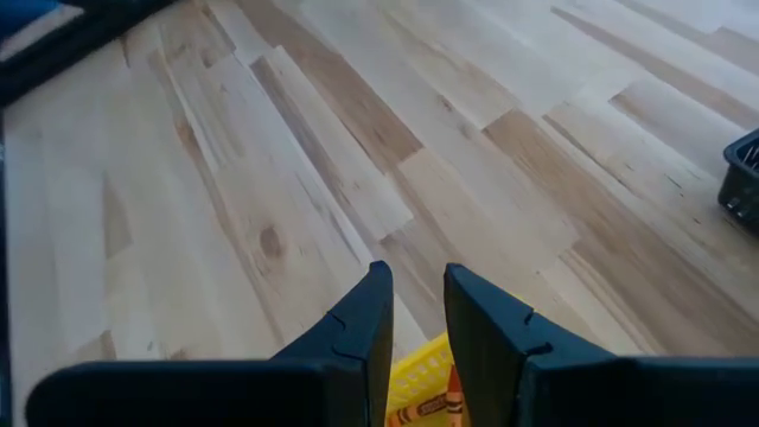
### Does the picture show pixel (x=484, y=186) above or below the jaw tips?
above

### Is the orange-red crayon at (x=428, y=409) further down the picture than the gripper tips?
yes

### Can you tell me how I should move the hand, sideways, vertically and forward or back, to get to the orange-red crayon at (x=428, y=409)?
right by 1.5 centimeters, down by 13.6 centimeters, forward by 7.8 centimeters

